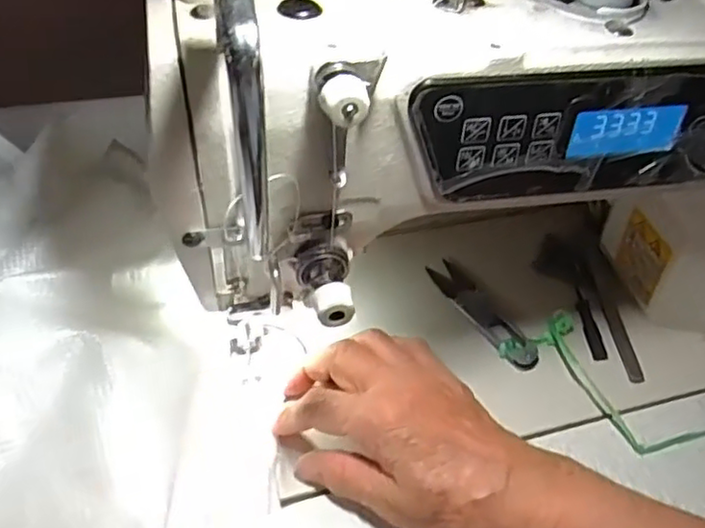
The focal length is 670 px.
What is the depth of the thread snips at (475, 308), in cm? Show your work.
Opposite edges: (426, 266), (527, 370)
Physical size: about 9.6 cm
Size in pixels = sqrt((527 - 426)^2 + (370 - 266)^2) = 145 px
Depth = focal length * physical size / size in pixels = 670 * 9.6 / 145 = 44.4 cm
